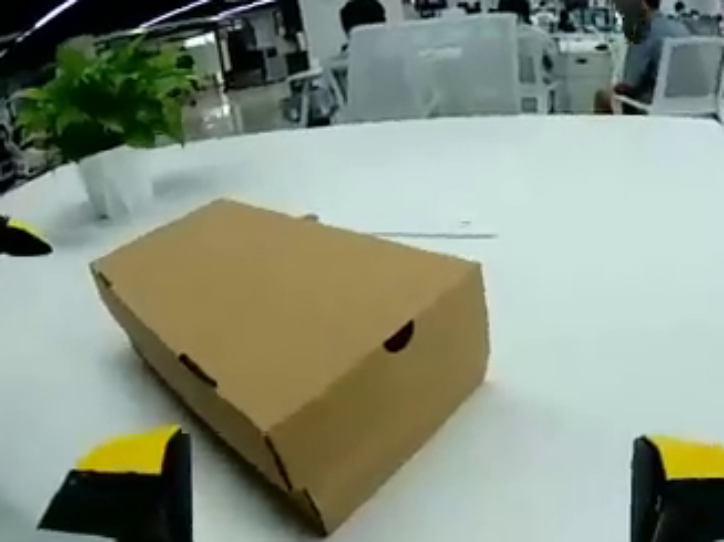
(1) How far are the plant seen at x=111, y=100 and the surface at x=102, y=74 from each other?
A) 101 mm B) 52 mm
Solution: B)
(2) Guess how far the plant seen at x=111, y=100 is from the lens.
A) 1351 mm B) 2628 mm C) 694 mm D) 357 mm
Solution: C)
(3) What depth does the camera see the surface at x=390, y=34 at?
A) 2107 mm B) 1092 mm C) 4065 mm
Solution: B)
(4) Could you work out the distance between the surface at x=207, y=399 and the surface at x=707, y=381?
A) 310 mm B) 1209 mm C) 612 mm
Solution: A)
